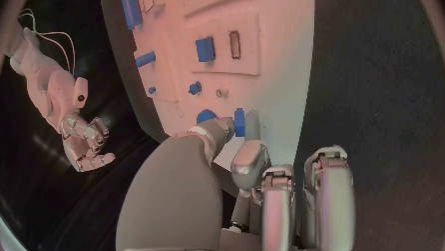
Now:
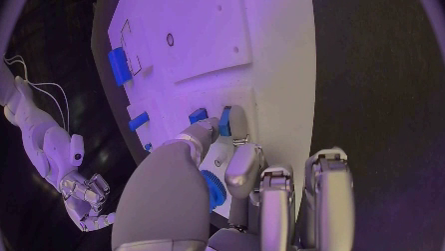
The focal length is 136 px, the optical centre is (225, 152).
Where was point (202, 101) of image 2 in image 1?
[209, 30]
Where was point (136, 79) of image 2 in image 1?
[146, 19]
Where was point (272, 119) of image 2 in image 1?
[275, 45]
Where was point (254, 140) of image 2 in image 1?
[257, 66]
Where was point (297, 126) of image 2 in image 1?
[298, 53]
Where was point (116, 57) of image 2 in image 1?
out of view
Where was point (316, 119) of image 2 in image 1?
[317, 47]
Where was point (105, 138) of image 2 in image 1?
[108, 95]
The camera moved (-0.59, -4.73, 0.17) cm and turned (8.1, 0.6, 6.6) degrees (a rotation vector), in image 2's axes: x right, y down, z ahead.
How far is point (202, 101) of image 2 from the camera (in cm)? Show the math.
Match in image 1: (209, 30)
Lens distortion: too large to triangulate
Depth ≈ 14.9 cm
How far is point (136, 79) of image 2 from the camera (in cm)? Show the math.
Match in image 1: (146, 19)
Lens distortion: too large to triangulate
Depth ≈ 22.0 cm
